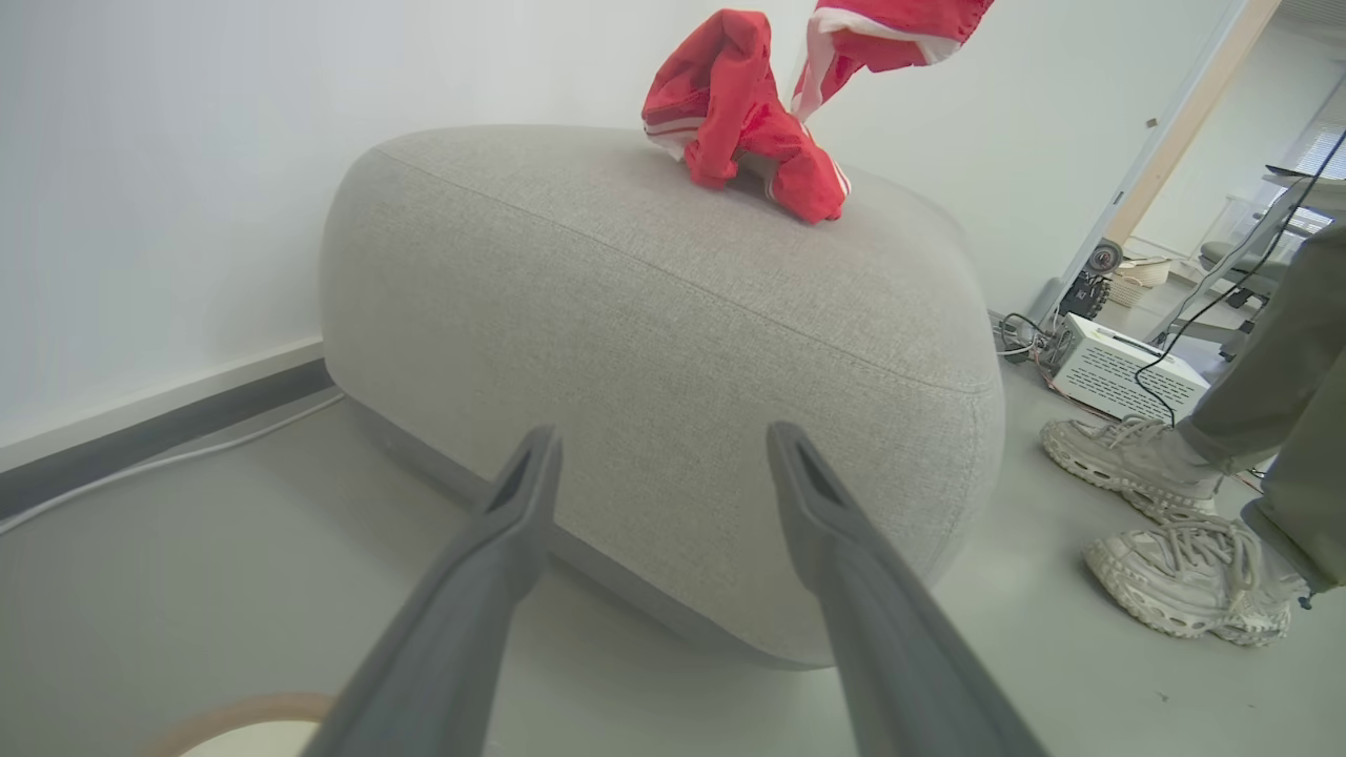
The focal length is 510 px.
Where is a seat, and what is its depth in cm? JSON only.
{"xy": [652, 314], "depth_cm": 31.9}
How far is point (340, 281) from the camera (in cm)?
41.9
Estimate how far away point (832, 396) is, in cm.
29.3
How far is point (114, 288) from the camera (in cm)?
40.5
